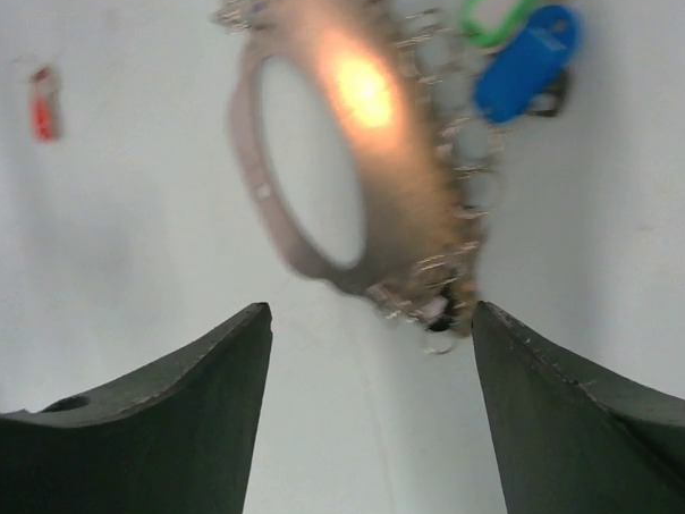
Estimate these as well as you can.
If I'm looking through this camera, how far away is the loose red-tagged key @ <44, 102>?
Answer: 35.6 centimeters
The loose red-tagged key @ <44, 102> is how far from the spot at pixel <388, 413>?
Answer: 32.0 centimeters
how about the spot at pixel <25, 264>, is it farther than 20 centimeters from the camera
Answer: yes
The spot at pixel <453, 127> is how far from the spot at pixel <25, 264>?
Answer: 37.1 centimeters
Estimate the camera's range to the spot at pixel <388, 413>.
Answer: 24.5 centimeters
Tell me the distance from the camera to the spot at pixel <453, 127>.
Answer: 20.3 centimeters
